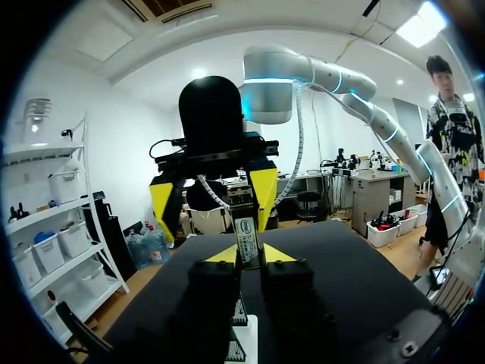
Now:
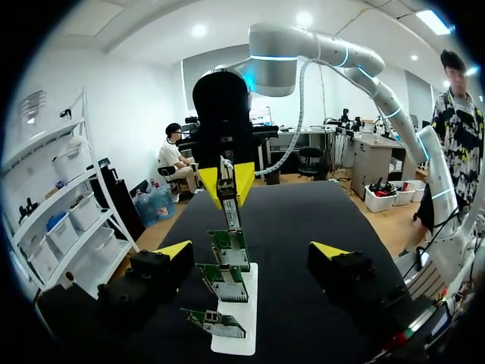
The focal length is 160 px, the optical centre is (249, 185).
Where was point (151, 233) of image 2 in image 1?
[142, 275]
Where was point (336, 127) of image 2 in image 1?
[332, 168]
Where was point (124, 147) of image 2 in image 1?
[121, 184]
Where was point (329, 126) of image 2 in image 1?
[325, 168]
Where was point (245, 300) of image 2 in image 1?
[242, 359]
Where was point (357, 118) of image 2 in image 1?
[352, 156]
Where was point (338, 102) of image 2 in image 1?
[333, 144]
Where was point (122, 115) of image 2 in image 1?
[121, 151]
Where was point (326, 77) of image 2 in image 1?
[320, 118]
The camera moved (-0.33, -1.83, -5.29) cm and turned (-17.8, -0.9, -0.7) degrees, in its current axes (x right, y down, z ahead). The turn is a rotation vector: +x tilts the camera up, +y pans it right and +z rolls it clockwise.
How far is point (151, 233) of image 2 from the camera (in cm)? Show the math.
In image 1: (142, 275)
Lens distortion: too large to triangulate
Depth: about 163.4 cm
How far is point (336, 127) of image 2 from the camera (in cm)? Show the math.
In image 1: (332, 168)
Lens distortion: too large to triangulate
Depth: about 221.8 cm
